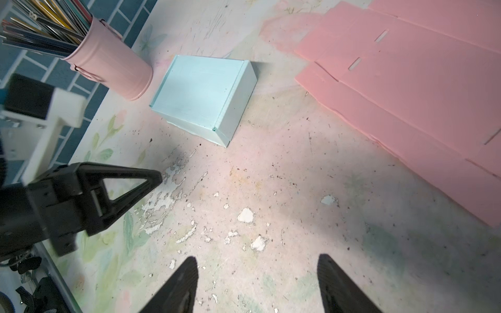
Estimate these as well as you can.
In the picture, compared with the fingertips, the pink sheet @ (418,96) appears higher.
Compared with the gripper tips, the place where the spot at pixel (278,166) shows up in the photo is higher.
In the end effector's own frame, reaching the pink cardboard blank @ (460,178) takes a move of 191 millimetres right, 3 millimetres up and 76 millimetres forward.
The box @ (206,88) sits 240 millimetres from the gripper's fingertips.
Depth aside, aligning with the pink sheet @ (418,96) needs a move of 181 millimetres right and 63 millimetres up.
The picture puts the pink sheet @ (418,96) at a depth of 193 millimetres.
